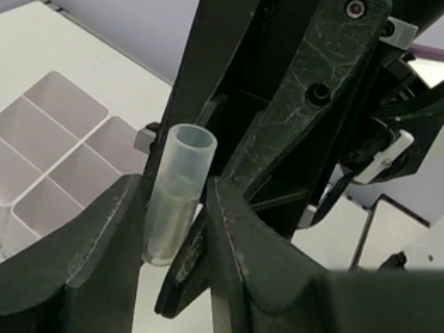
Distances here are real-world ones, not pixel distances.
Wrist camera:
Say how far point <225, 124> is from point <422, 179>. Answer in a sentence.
The actual distance between point <225, 124> and point <422, 179> is close to 30.8 inches.
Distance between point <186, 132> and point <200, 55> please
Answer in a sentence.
The estimated distance from point <200, 55> to point <186, 132> is 1.8 inches.
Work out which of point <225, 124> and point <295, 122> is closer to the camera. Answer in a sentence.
When point <225, 124> and point <295, 122> are compared by distance to the camera, the closer is point <295, 122>.
